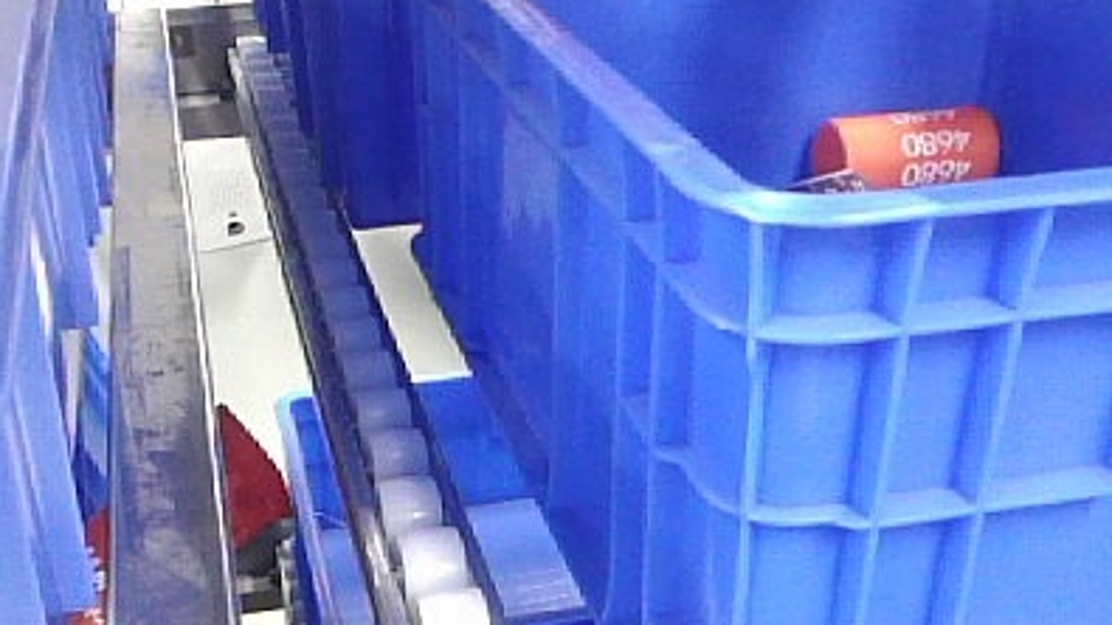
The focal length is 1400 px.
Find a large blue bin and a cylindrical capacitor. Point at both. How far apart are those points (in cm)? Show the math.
Large blue bin: pixel (330, 1), depth ≈ 63.5 cm
Cylindrical capacitor: pixel (899, 150), depth ≈ 68.6 cm
Gap across the image ≈ 28.0 cm
Depth gap = 68.6 − 63.5 = 5.1 cm
Distance = √(gap across the image² + depth gap²) = √(28.0² + 5.1²) = 28.5 cm
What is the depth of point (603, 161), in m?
0.363
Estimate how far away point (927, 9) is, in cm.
68.3
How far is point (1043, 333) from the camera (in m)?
0.305
